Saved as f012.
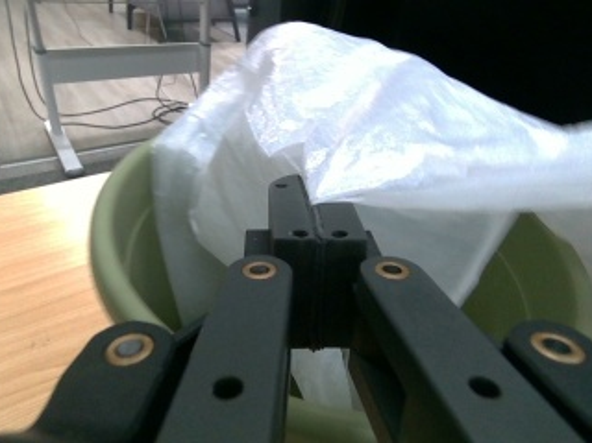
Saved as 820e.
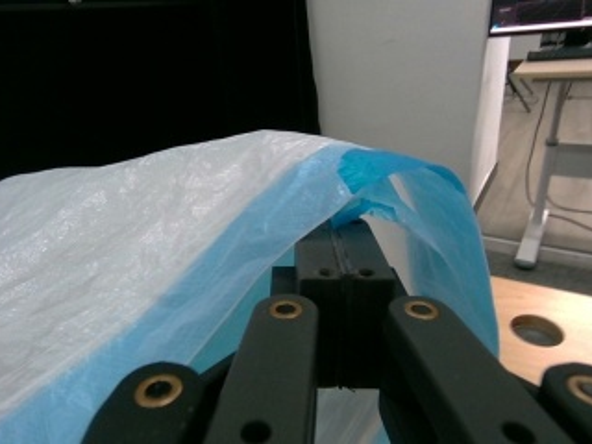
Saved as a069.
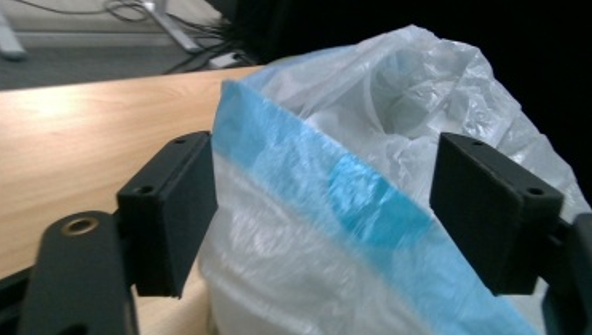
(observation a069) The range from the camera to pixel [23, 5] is 157 centimeters.
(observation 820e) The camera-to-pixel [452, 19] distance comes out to 152 centimeters.
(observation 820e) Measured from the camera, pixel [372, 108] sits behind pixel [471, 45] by 29 centimeters.
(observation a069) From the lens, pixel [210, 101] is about 50 centimeters away.
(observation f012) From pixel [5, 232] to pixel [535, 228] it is 48 centimeters.
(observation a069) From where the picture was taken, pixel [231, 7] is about 183 centimeters away.
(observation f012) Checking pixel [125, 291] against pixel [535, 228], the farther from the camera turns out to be pixel [535, 228].
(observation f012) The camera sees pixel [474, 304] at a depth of 23 centimeters.
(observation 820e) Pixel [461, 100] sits 163 centimeters from the camera.
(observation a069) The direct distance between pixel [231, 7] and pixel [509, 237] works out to 199 centimeters.
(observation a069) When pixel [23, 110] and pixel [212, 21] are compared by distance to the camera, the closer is pixel [23, 110].
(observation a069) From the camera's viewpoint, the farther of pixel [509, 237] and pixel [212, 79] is pixel [212, 79].
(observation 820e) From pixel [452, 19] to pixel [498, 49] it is 39 centimeters.
